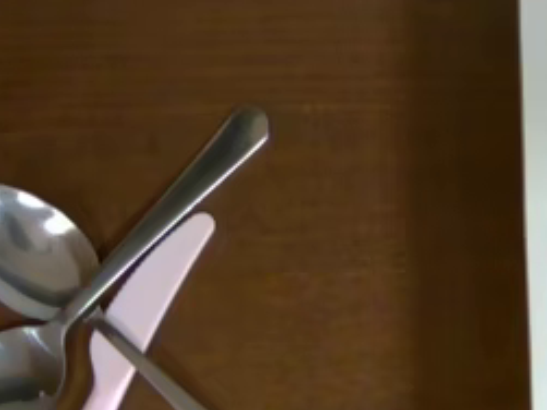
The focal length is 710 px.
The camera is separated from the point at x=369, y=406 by 289 millimetres.
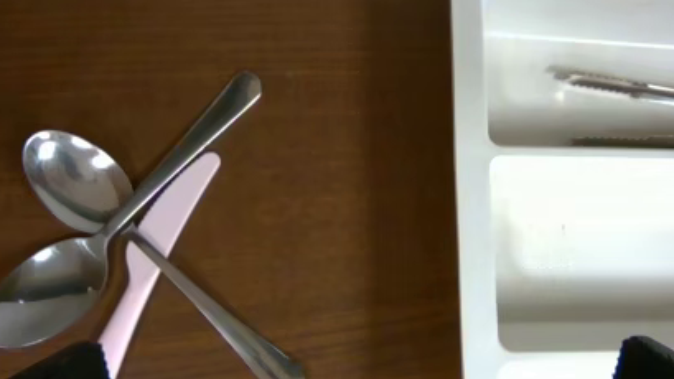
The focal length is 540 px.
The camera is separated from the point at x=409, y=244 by 306 millimetres.
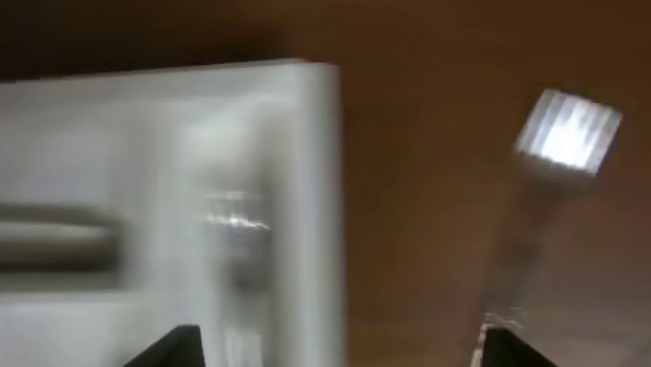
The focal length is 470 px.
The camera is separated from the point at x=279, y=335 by 278 millimetres.
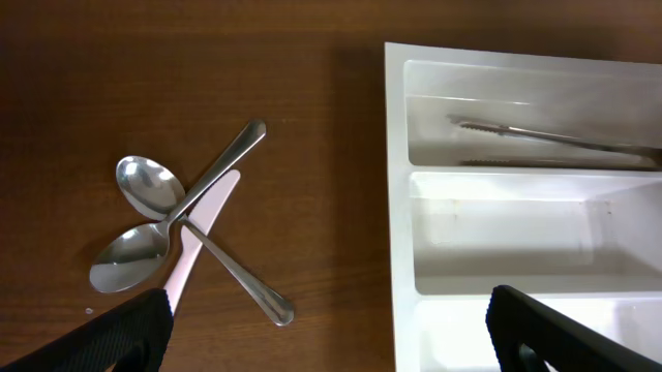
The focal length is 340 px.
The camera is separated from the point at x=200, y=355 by 269 millimetres.
